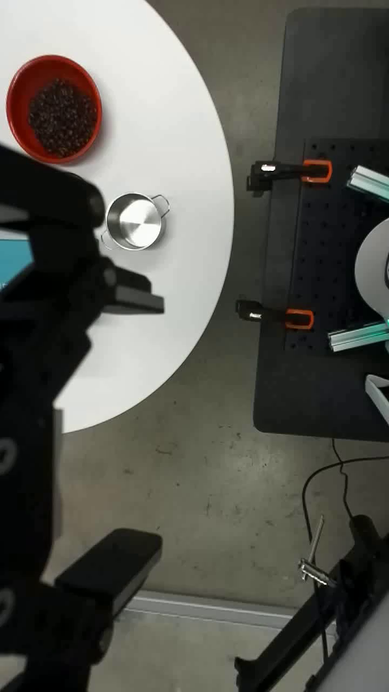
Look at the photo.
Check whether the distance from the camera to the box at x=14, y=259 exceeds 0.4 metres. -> Yes.
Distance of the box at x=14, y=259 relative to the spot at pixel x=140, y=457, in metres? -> A string stretched from the spot at pixel x=140, y=457 to the box at x=14, y=259 would measure 1.21 metres.
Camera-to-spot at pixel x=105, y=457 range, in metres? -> Measured from the camera, the spot at pixel x=105, y=457 is 1.66 metres away.
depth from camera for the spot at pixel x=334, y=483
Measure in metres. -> The depth of the spot at pixel x=334, y=483 is 1.57 metres.
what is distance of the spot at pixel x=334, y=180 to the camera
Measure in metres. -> The camera sees the spot at pixel x=334, y=180 at a depth of 0.55 metres.
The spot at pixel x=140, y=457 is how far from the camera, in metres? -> The picture puts the spot at pixel x=140, y=457 at a depth of 1.64 metres.
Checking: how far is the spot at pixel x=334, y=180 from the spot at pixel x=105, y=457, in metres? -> Straight-line distance, the spot at pixel x=334, y=180 to the spot at pixel x=105, y=457: 1.43 metres.
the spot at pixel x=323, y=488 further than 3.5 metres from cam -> No.
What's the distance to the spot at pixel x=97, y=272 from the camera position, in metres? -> The picture puts the spot at pixel x=97, y=272 at a depth of 0.11 metres.
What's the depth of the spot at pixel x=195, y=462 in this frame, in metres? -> The spot at pixel x=195, y=462 lies at roughly 1.62 metres from the camera.
